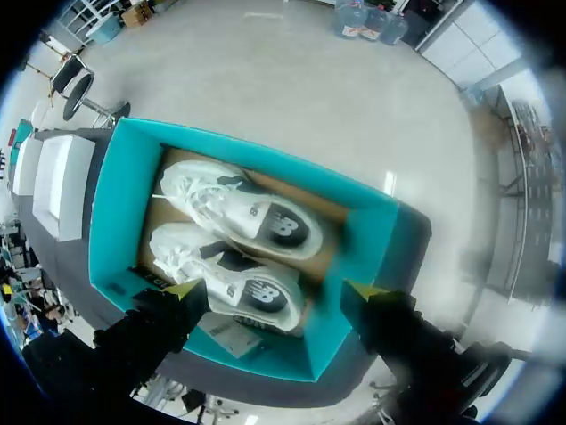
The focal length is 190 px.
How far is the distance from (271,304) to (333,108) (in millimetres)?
400

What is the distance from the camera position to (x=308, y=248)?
233 millimetres

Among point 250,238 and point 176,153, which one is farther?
point 176,153

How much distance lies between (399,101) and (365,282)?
17.74 inches

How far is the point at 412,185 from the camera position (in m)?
0.360

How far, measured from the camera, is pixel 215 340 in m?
0.228

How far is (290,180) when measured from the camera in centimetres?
29.6

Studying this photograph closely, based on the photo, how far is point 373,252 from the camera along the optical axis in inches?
8.46

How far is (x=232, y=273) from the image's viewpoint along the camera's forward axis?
9.65 inches

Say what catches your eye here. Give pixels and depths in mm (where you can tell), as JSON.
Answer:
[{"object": "white box", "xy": [60, 180]}, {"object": "shoebox", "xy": [122, 202], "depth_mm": 238}]

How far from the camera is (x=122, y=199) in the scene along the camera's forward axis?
0.772 ft

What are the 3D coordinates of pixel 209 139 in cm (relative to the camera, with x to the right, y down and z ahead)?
(-8.7, -8.8, 20.2)

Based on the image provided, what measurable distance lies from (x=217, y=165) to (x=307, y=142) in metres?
0.174

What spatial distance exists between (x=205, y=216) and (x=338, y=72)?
42.8cm

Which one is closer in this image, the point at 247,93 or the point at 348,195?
the point at 348,195

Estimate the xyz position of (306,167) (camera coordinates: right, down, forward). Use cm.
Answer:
(2.5, -4.9, 19.9)

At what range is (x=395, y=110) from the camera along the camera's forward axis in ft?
1.163

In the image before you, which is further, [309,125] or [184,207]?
[309,125]
